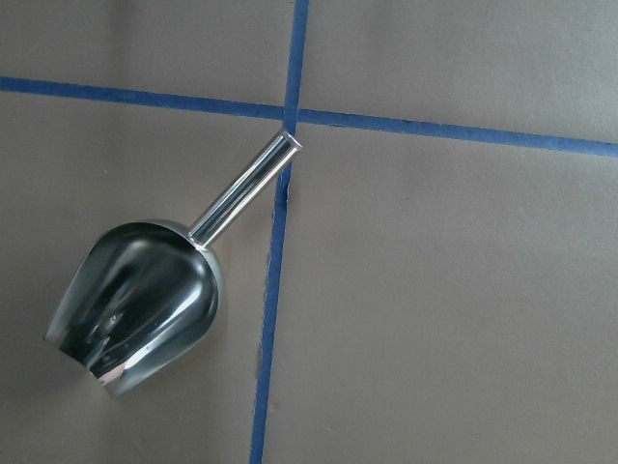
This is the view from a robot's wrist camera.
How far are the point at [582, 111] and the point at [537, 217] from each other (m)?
0.088 m

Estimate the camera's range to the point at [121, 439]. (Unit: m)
0.355 m

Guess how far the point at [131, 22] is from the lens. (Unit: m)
0.325 m

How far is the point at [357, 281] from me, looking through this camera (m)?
0.348 m

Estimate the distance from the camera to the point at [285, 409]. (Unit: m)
0.356 m

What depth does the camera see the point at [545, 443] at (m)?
0.366 m

